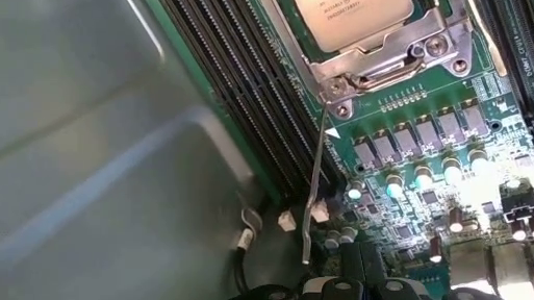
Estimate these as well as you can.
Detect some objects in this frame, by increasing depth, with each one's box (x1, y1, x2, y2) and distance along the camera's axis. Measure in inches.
1. cylindrical capacitor: [442, 157, 463, 185], 7.3 in
2. cylindrical capacitor: [510, 221, 527, 242], 7.3 in
3. cylindrical capacitor: [415, 166, 433, 191], 7.5 in
4. black cable: [233, 247, 249, 294], 7.6 in
5. cylindrical capacitor: [386, 174, 404, 199], 7.8 in
6. cylindrical capacitor: [449, 207, 463, 233], 7.9 in
7. cylindrical capacitor: [347, 181, 364, 200], 8.1 in
8. cylindrical capacitor: [430, 235, 442, 264], 8.3 in
9. cylindrical capacitor: [339, 226, 357, 244], 8.8 in
10. cylindrical capacitor: [324, 230, 341, 251], 8.9 in

